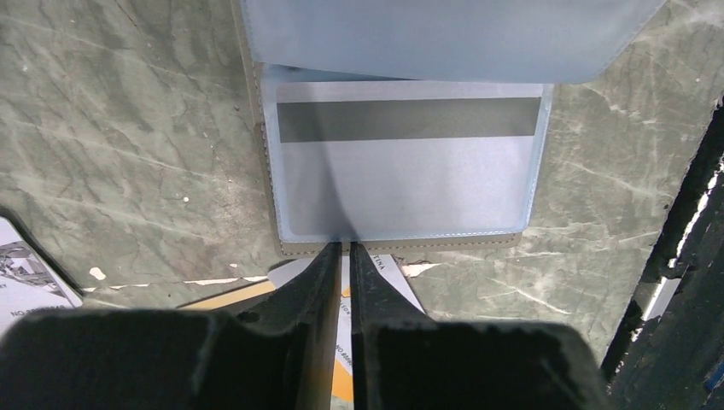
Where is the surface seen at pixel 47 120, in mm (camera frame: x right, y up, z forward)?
(-110, 31, 128)

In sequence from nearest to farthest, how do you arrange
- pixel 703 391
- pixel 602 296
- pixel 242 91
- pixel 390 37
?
pixel 390 37
pixel 242 91
pixel 602 296
pixel 703 391

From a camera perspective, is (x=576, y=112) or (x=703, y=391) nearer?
(x=576, y=112)

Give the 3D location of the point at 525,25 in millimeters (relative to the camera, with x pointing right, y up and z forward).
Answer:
(46, 50, 101)

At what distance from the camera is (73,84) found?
12.2cm

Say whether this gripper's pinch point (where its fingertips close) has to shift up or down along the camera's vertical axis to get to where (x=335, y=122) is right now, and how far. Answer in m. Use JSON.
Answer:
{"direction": "up", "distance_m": 0.044}

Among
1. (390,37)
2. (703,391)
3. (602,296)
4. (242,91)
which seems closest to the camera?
(390,37)

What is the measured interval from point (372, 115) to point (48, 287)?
16.1 cm

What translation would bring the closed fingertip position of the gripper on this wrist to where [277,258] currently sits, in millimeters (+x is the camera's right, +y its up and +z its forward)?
(-31, -5, 14)

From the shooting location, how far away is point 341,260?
142 mm

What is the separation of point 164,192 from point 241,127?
43mm

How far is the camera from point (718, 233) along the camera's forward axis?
0.167 m

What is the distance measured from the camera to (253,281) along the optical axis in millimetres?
169

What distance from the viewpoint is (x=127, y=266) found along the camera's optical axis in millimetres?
162

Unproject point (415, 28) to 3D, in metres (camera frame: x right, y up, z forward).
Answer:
(0.015, 0.049, 0.101)

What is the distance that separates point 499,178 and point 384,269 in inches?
2.63

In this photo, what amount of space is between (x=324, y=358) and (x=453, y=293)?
0.103 m

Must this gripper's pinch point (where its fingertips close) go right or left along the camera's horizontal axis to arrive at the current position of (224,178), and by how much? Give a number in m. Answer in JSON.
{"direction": "left", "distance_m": 0.047}

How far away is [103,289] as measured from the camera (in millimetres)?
168

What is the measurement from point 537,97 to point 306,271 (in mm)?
89

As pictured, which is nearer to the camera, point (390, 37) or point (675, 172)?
point (390, 37)

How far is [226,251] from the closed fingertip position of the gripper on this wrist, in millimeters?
53

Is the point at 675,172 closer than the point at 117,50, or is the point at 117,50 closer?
the point at 117,50

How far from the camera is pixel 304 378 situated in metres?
0.061

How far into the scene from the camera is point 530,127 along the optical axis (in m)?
0.119

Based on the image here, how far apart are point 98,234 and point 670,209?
24.7cm

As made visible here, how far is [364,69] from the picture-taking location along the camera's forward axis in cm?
10.8
